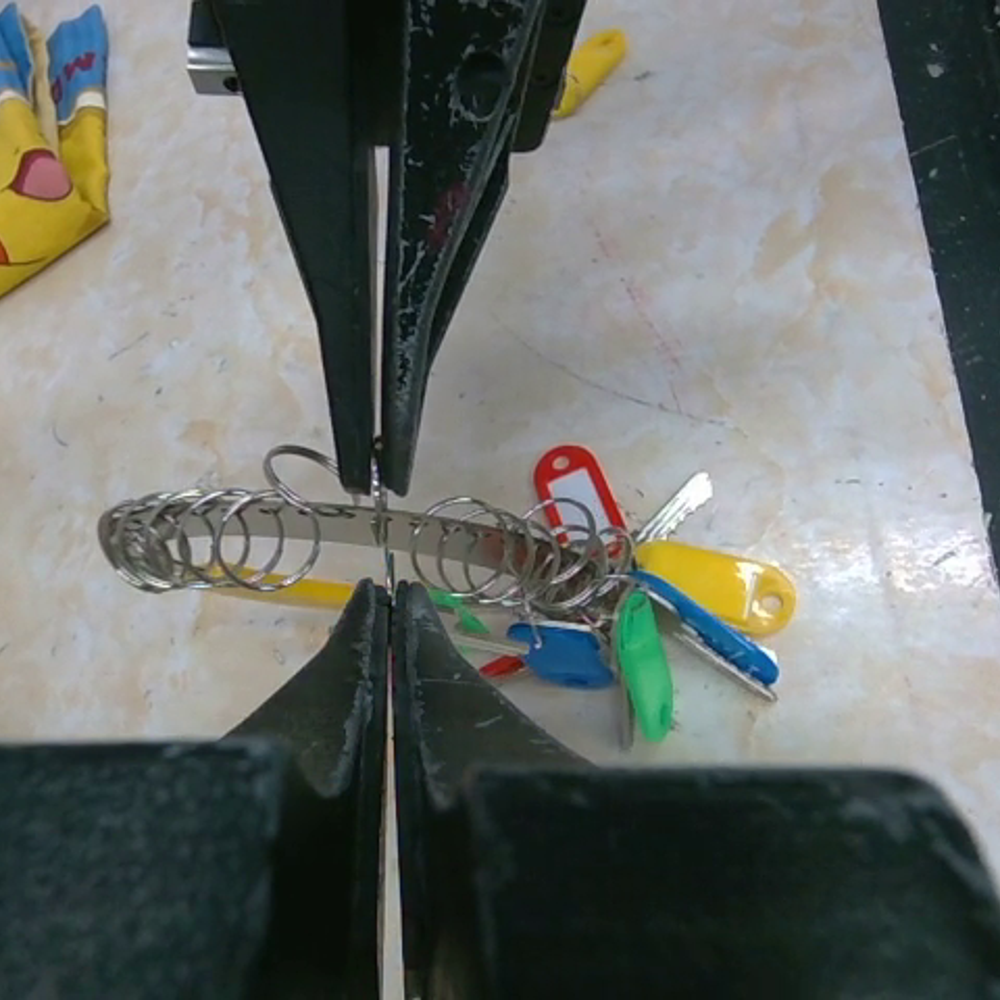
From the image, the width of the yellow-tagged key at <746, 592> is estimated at 2cm.
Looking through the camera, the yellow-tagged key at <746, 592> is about 24cm away.
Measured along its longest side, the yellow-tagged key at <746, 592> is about 4cm.
